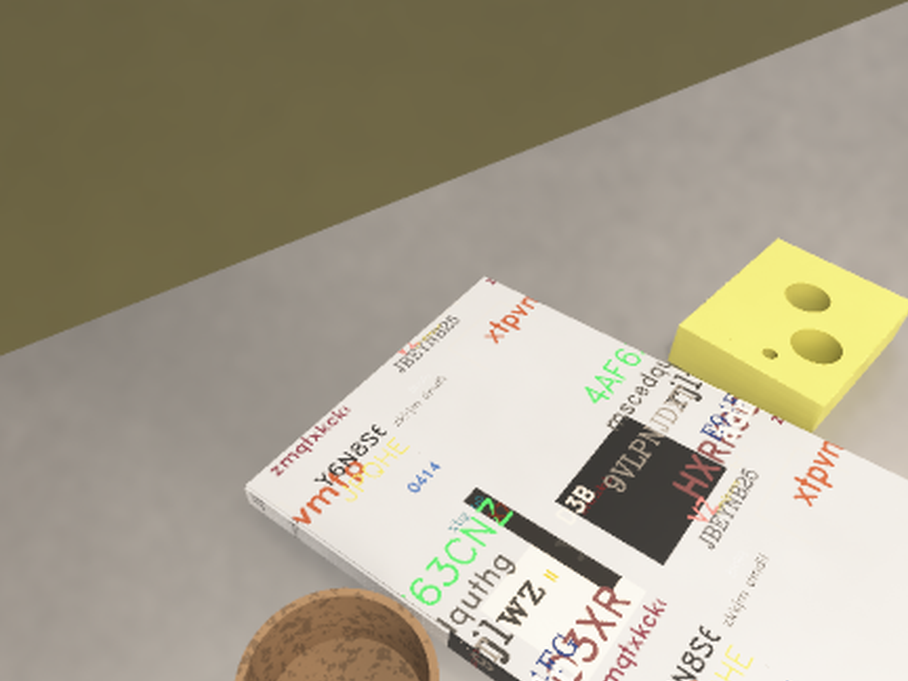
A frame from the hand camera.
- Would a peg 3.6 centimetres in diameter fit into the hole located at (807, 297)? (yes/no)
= No
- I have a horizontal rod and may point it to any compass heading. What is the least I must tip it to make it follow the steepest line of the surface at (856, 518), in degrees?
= 0
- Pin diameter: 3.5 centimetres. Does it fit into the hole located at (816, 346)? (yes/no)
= No
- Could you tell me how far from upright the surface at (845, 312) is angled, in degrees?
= 90
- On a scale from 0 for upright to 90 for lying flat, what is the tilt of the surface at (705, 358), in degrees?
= 0
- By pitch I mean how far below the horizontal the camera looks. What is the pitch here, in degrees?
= 44
